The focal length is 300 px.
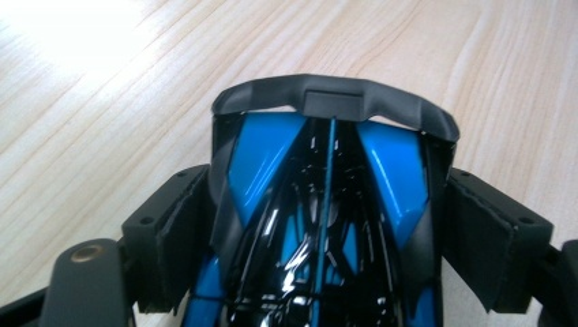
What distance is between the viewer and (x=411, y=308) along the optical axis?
0.068m

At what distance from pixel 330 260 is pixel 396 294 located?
1.7 centimetres

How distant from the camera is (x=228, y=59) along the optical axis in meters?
0.136

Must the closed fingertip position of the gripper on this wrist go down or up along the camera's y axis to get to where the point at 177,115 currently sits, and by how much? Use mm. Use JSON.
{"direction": "up", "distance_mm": 28}

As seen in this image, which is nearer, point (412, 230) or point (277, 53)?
point (412, 230)

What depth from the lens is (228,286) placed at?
6.9 centimetres

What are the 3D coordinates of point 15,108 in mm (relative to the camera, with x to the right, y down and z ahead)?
(-116, -24, 125)

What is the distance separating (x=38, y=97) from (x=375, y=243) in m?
0.149

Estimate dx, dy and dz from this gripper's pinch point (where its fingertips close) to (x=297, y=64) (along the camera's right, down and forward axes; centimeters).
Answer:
(-0.6, -5.2, 2.1)

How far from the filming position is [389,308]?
6.8 cm

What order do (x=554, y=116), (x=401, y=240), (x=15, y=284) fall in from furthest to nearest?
(x=554, y=116)
(x=15, y=284)
(x=401, y=240)

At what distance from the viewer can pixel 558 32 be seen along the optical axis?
0.467 feet

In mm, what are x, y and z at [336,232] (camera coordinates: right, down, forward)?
(11, 17, 72)

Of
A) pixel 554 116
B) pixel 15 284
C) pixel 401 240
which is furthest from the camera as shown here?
pixel 554 116

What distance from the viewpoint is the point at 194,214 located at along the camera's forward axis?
0.078 meters

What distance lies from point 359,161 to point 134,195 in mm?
83

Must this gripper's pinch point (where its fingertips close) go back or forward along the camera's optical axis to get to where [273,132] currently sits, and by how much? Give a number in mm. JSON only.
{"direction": "back", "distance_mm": 36}

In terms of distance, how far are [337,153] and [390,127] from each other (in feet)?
0.051

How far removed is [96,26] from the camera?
0.474ft

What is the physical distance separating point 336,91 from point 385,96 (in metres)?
0.013

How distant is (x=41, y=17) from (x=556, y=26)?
255 millimetres

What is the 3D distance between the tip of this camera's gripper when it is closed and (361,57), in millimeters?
65

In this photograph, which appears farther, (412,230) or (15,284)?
(15,284)

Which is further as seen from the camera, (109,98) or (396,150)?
(109,98)

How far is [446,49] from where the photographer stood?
0.453ft

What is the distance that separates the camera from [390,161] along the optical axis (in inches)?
2.93

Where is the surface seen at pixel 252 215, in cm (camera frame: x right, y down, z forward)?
(-0.9, 1.3, 7.3)
